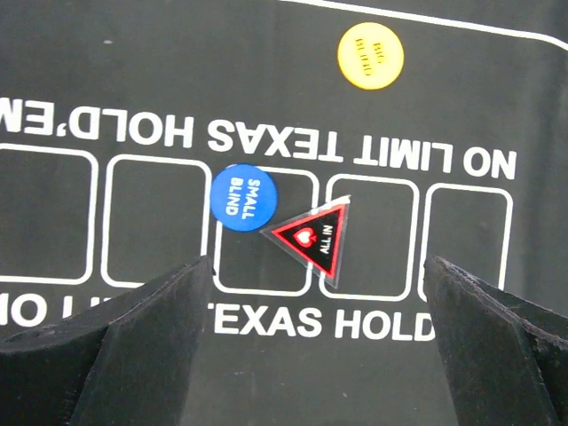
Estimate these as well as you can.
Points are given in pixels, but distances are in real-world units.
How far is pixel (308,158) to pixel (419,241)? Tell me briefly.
approx 4.3in
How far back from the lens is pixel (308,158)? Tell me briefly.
Roughly 11.3in from the viewpoint.
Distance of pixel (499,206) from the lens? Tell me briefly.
I'd estimate 11.6in.
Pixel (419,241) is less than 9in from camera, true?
No.
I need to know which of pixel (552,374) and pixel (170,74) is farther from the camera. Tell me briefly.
The farther one is pixel (170,74).
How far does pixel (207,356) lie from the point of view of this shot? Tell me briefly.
About 11.5in.
